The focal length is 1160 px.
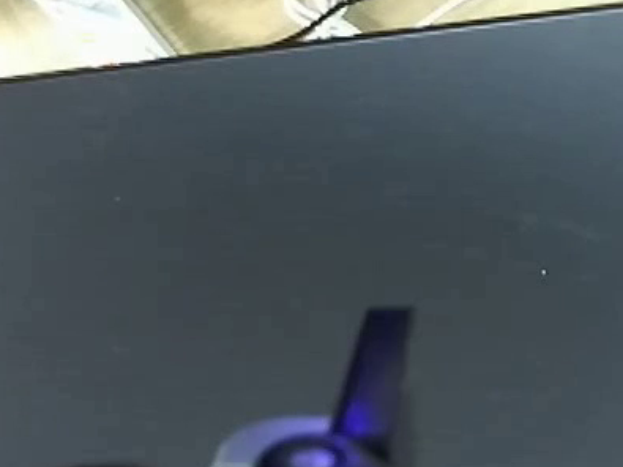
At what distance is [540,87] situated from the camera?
55.5cm

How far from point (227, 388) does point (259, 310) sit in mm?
48

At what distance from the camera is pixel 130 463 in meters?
0.65

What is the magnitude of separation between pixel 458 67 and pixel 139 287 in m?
0.20

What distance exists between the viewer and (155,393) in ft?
2.08

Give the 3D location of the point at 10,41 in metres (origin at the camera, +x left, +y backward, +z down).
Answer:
(0.349, -1.459, -0.228)

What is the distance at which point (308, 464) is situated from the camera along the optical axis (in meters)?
0.12

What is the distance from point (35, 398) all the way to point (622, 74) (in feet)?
1.14

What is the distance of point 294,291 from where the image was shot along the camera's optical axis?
1.985 feet

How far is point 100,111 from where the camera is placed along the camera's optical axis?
1.939ft

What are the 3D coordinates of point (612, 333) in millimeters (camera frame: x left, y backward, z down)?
(-157, -588, 53)

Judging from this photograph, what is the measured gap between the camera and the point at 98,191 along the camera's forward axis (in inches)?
23.75

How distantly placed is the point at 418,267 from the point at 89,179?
16.9 cm

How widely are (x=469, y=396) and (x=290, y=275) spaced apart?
11.4 cm

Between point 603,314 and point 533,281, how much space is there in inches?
1.60

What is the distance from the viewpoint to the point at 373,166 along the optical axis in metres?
0.58

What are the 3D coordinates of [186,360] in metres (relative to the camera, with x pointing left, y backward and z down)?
(0.062, -0.625, 0.066)

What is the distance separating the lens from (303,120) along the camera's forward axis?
1.894ft
